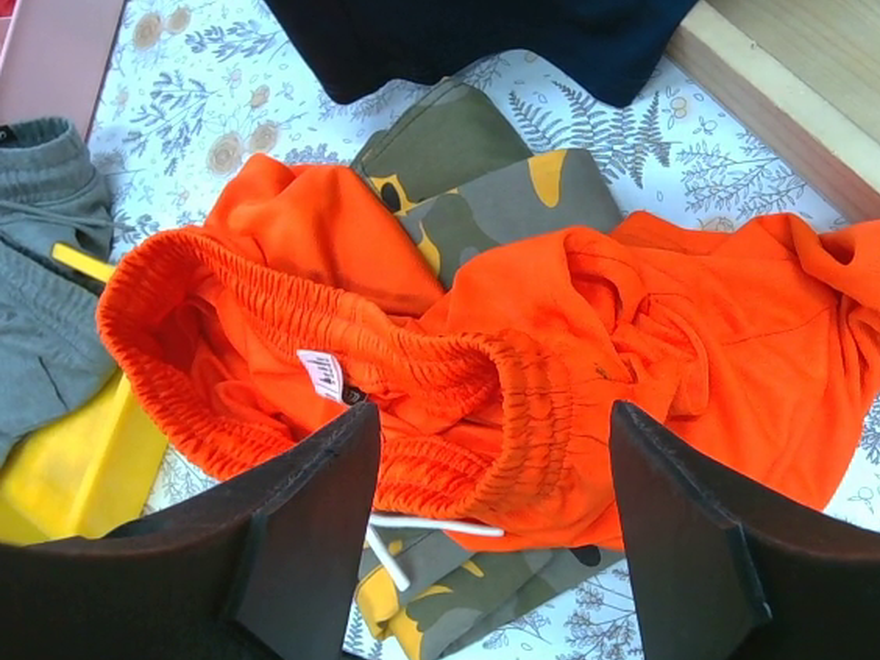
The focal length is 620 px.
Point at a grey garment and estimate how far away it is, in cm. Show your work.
Position in the image: (56, 362)
Edges: (57, 119), (57, 418)
Apparent size = 418 - 119 = 299 px
True size ≈ 24.6 cm
Depth = focal length · true size / apparent size = 620 · 24.6 / 299 = 51.0 cm
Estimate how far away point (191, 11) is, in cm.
54.5
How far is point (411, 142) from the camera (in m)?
0.37
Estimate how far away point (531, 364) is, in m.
0.23
